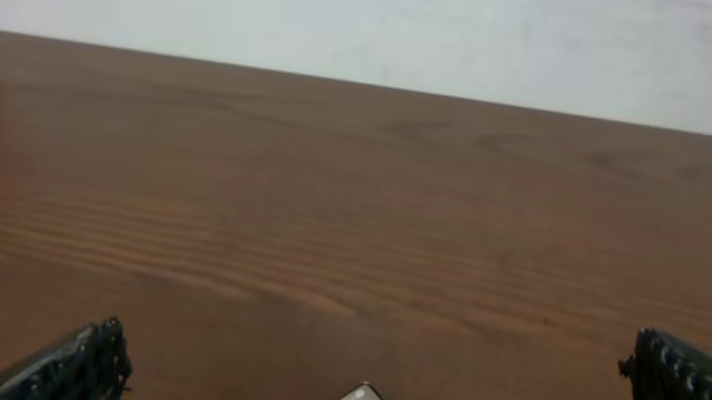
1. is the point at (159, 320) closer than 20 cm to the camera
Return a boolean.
false
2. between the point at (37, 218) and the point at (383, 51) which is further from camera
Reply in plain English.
The point at (383, 51).
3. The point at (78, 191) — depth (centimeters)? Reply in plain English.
Approximately 40.9 cm.
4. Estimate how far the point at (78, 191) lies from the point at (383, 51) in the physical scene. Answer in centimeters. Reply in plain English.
~34.0 cm
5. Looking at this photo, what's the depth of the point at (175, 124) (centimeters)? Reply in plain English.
Its depth is about 50.3 cm.
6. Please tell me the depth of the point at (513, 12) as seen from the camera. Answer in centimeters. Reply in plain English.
It's roughly 54.6 cm from the lens.
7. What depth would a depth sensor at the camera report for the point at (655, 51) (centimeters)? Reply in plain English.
54.5 cm from the camera.
